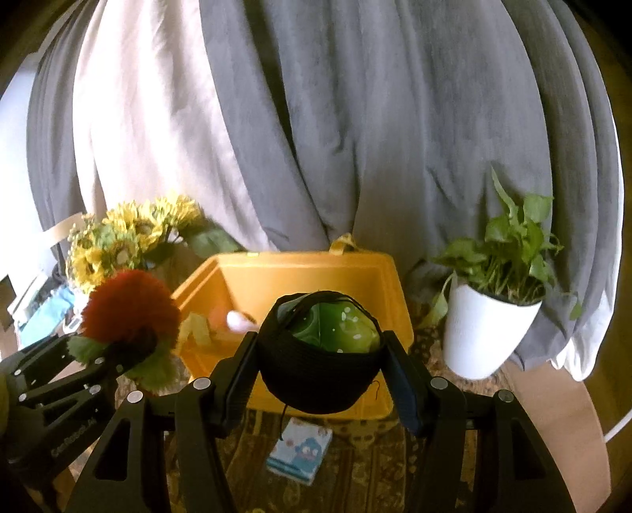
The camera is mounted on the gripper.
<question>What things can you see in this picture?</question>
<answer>There are grey and pale curtains, yellow flowers, a red fluffy thing, a yellow-orange bin, a plant in a white pot, a small blue and white box, and black gripper arms with a black and green object between them.</answer>
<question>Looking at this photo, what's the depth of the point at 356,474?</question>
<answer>approx. 7.9 inches</answer>
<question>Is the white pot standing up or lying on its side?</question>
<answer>The white pot is standing upright, leaning slightly in the view.</answer>
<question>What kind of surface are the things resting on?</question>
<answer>A table with a patterned brown cloth</answer>
